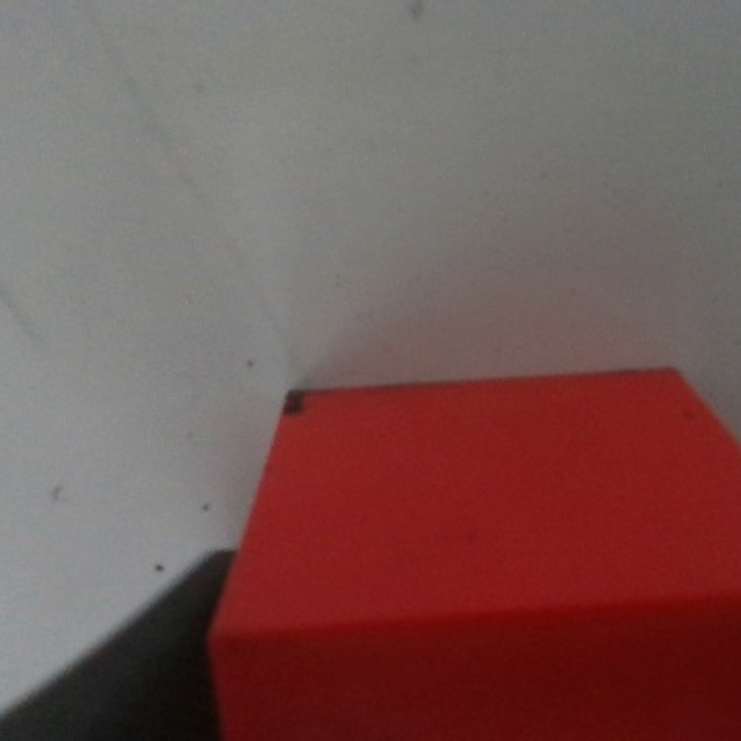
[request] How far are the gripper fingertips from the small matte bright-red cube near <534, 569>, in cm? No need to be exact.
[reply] Roughly 4 cm.
